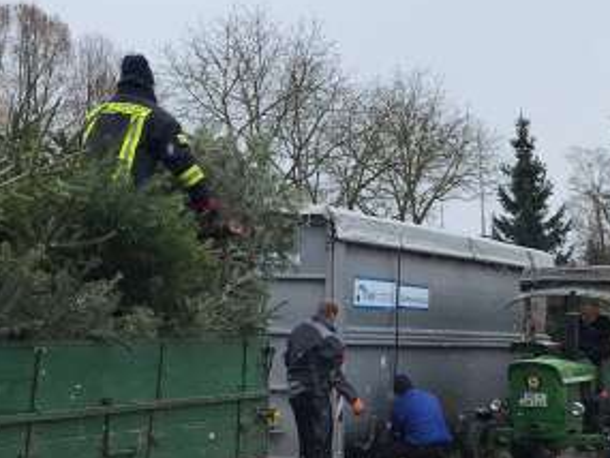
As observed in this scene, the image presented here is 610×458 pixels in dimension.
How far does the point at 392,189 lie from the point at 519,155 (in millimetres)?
12540

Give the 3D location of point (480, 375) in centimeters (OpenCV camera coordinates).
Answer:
(217, 184, 1562)

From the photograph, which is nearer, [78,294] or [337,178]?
[78,294]

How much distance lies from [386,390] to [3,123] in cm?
842

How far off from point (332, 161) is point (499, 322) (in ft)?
59.5

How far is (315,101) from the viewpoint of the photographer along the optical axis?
112 feet

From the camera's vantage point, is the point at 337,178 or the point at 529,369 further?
the point at 337,178

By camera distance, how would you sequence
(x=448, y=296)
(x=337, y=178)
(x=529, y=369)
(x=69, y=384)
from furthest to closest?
1. (x=337, y=178)
2. (x=448, y=296)
3. (x=529, y=369)
4. (x=69, y=384)

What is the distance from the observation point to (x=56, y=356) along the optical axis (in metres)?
4.66

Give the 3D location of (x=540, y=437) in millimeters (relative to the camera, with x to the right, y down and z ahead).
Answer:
(2264, 2034, 12197)

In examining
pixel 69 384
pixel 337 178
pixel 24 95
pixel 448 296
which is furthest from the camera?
pixel 337 178

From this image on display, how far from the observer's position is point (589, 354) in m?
13.0

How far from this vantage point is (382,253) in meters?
13.0

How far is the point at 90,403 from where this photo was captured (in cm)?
488

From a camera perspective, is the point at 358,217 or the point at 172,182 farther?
the point at 358,217

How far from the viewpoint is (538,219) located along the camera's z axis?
151ft

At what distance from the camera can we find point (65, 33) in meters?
42.3

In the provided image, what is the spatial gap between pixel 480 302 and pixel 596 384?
307 centimetres

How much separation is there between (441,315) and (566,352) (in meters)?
1.89

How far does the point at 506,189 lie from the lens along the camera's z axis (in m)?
46.1

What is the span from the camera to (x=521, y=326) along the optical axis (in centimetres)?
1392

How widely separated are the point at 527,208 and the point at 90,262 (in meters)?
42.1

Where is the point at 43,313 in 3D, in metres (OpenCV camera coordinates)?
(-1.01, 0.33, 4.61)
